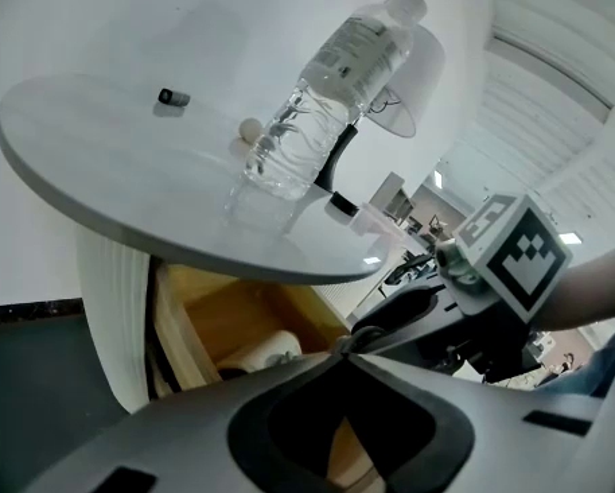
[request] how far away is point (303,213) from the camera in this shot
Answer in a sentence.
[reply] The depth is 17.8 cm.
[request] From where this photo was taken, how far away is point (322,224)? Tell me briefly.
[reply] About 18.3 cm from the camera.
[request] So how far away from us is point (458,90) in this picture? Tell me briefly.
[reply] 113.4 cm, roughly.
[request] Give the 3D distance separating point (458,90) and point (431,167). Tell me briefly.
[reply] Looks like 91.9 cm.
